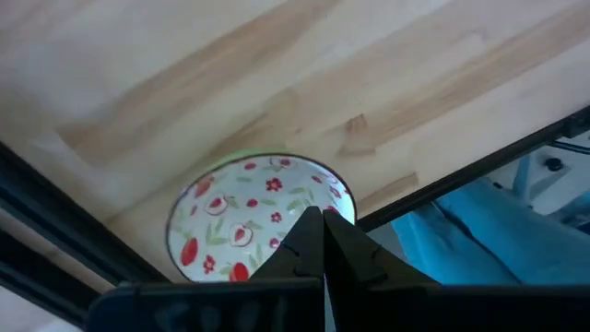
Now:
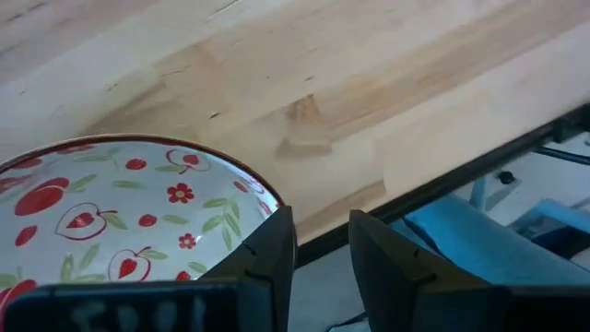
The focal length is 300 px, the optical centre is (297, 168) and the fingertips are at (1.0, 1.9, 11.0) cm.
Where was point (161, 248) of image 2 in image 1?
[259, 222]
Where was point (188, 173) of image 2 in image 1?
[281, 171]
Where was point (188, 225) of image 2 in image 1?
[277, 206]
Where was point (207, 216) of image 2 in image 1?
[290, 200]
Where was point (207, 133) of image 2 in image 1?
[291, 143]
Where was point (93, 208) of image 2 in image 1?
[222, 195]
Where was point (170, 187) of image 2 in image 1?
[268, 180]
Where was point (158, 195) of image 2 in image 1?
[260, 186]
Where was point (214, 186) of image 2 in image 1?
[295, 179]
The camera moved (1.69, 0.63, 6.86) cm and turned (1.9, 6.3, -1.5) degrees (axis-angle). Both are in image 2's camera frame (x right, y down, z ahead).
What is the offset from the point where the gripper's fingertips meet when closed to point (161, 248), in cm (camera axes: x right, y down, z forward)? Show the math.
Match in image 1: (259, 222)
Lens distortion: small
Corrected for the turn = (259, 222) rotated by (-1.9, -6.3, 1.5) degrees = (223, 232)
Shift in x = 223 - 161 = 62 px
Pixels from centre = 223 - 297 = -74 px
Depth = (focal length * move right - pixels from centre * move ahead) / shift = (300 * 1.69 - (-74) * 6.86) / 62 = (507 - (-507.64)) / 62 = 1014.64 / 62 = 16.4 cm
Right of the camera = (x - centre x) * depth / focal length = (161 - 297) * 16.4 / 300 = -7.4 cm
Down from the camera = (y - centre y) * depth / focal length = (248 - 168) * 16.4 / 300 = 4.4 cm
From the fingertips = (right, down, depth) - fingertips = (-7.4, 4.4, 16.4) - (1.0, 1.9, 11.0) = (-8.4, 2.5, 5.4) cm
Would the fingertips close on that exact spot? no
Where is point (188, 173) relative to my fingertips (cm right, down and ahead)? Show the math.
Match in image 1: (281, 171)
Lens distortion: small
Corrected for the turn = (281, 171) rotated by (-1.9, -6.3, 1.5) degrees = (247, 180)
Shift in x = 247 - 188 = 59 px
Pixels from centre = 247 - 297 = -50 px
Depth = (focal length * move right - pixels from centre * move ahead) / shift = (300 * 1.69 - (-50) * 6.86) / 59 = (507 - (-343)) / 59 = 850 / 59 = 14.4 cm
Right of the camera = (x - centre x) * depth / focal length = (188 - 297) * 14.4 / 300 = -5.2 cm
Down from the camera = (y - centre y) * depth / focal length = (173 - 168) * 14.4 / 300 = 0.2 cm
From the fingertips = (right, down, depth) - fingertips = (-5.2, 0.2, 14.4) - (1.0, 1.9, 11.0) = (-6.2, -1.7, 3.4) cm
Would the fingertips close on that exact spot? no
